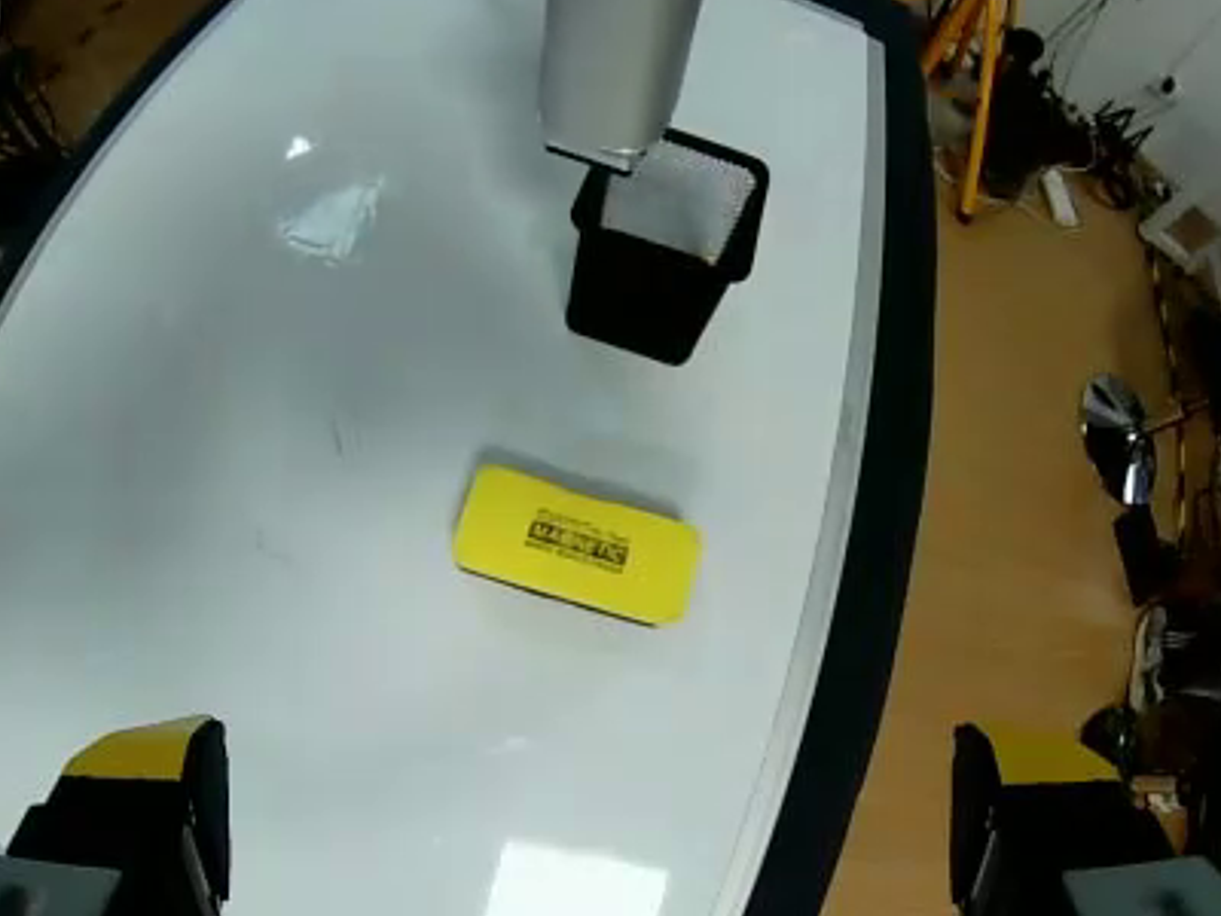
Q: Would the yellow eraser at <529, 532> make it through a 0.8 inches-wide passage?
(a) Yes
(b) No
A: (b) No
